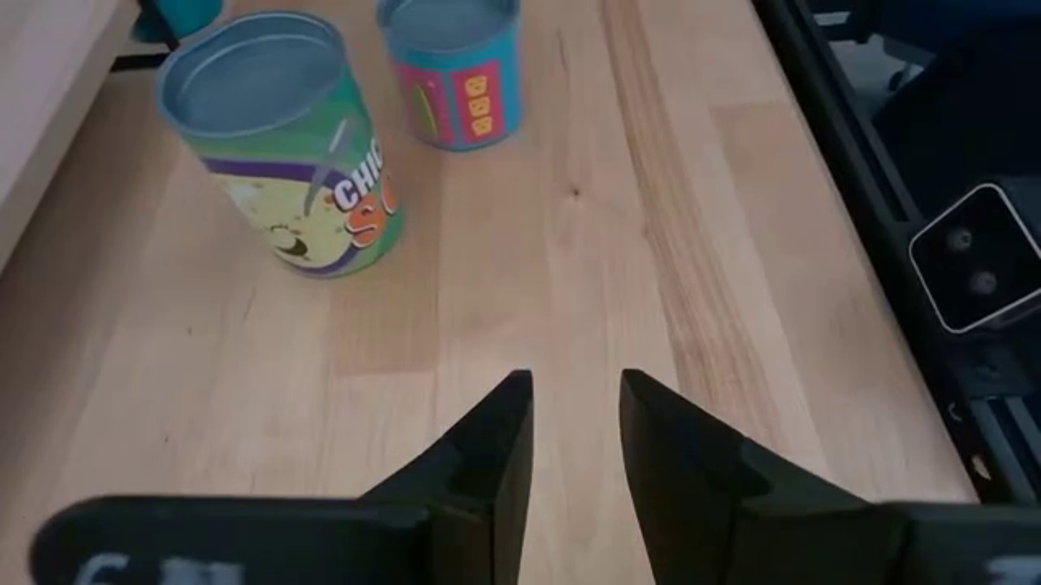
Query: Would you mind estimating how wide the pink panel is?
Result: approximately 21 mm
Query: Hey, which is nearer the camera, the pink panel or the green-labelled soup can?
Result: the green-labelled soup can
